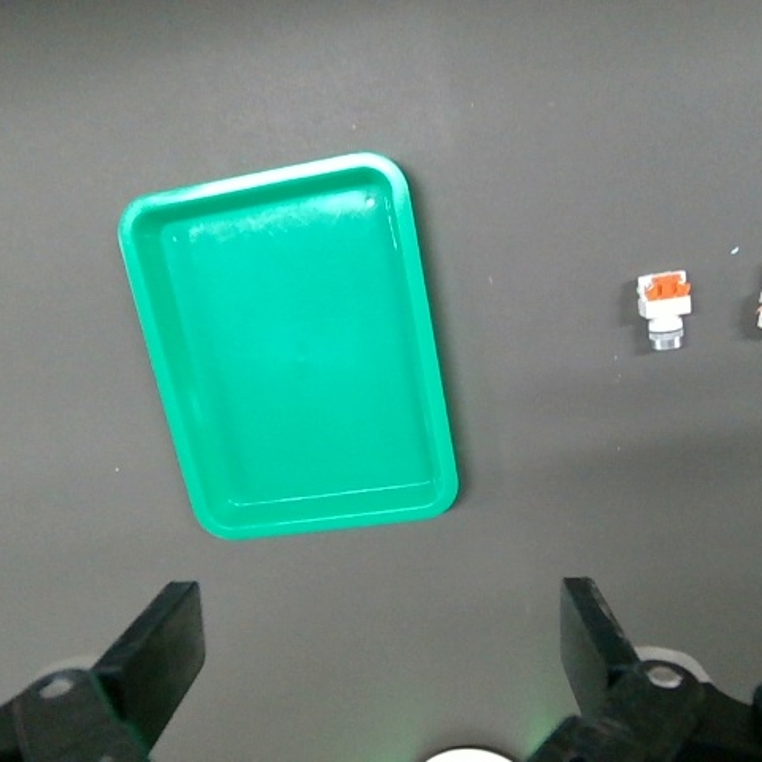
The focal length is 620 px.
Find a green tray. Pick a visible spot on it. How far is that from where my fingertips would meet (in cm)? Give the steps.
Where the fingertips would meet: at (383, 620), depth ≈ 16.4 cm
Green tray: at (278, 281), depth ≈ 56.4 cm
Forward = object depth - fingertip depth = 56.4 - 16.4 = 40.0 cm
Right of the fingertips ≈ -12.1 cm
Down from the fingertips ≈ -16.0 cm
Distance = √(forward² + right² + down²) = √(40.0² + (-12.1)² + (-16.0)²) = 44.7 cm
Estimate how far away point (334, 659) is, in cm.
66.2
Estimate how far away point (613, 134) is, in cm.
50.6
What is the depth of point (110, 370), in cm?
60.4
